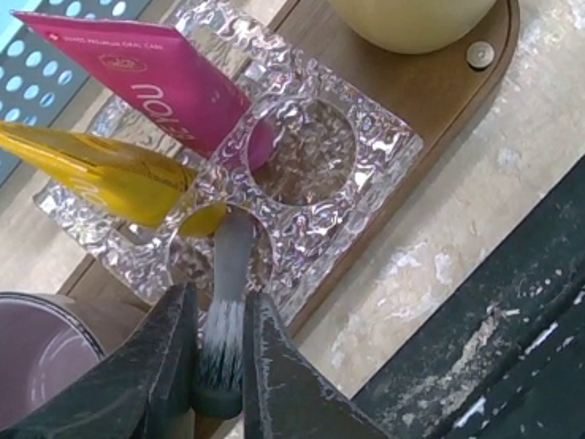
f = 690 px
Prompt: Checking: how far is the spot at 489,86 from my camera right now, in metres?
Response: 0.30

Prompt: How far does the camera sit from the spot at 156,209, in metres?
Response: 0.23

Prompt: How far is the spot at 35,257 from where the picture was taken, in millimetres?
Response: 360

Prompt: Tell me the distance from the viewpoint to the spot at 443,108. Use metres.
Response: 0.30

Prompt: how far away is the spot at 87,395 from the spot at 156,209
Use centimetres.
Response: 14

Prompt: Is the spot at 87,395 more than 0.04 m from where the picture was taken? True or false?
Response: true

